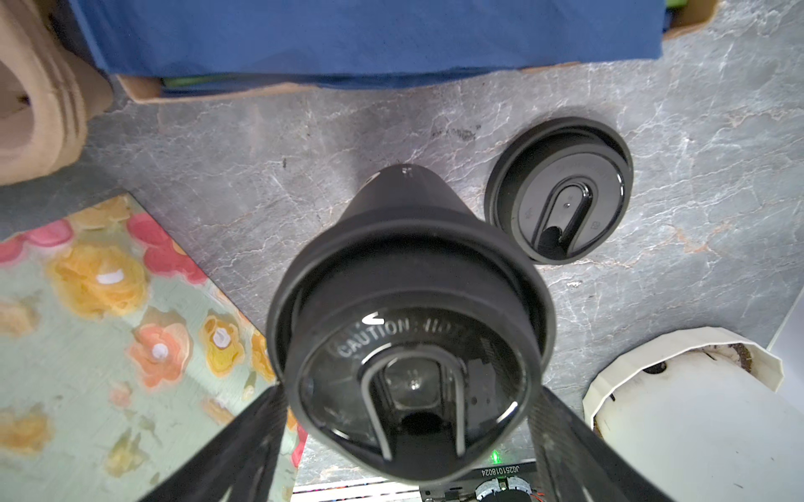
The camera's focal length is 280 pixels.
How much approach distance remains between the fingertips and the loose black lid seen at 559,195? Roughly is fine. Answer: 10 cm
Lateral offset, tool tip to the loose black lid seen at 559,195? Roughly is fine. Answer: right: 9 cm
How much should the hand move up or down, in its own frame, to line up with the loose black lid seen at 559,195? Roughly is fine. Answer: up: 4 cm
